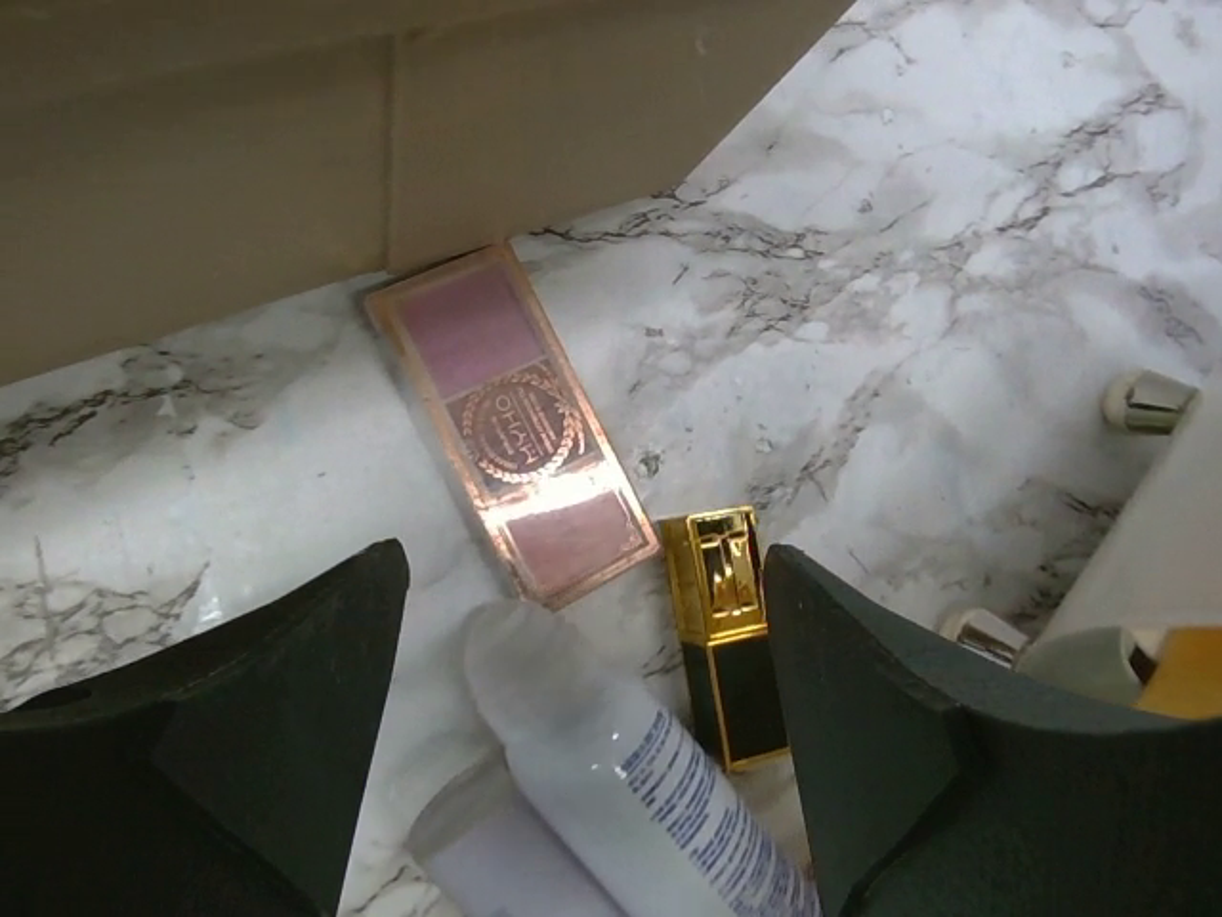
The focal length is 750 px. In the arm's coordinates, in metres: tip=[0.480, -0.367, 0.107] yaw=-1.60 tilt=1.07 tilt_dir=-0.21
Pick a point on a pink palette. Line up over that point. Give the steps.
Pink palette: pixel (524, 440)
Spot straight below the gripper: (512, 572)
Gap right in the image ≈ 0.002 m
Gap up in the image ≈ 0.039 m
Image right, in the arm's axes = (cos(yaw), sin(yaw)) = (cos(-1.60), sin(-1.60)) = (-0.029, -1.000)
Image up, in the arm's axes = (-sin(yaw), cos(yaw)) = (1.000, -0.029)
Move = gap right * image right + gap up * image up = 0.002 * (-0.029, -1.000) + 0.039 * (1.000, -0.029) = (0.039, -0.003) m
New position = tip + move = (0.480, -0.367) + (0.039, -0.003) = (0.519, -0.370) m
Distance to move = sqrt(0.039^2 + (-0.003)^2) = 0.039 m
Already lined up (within 0.02 m)? 0.039 >= 0.02, so no
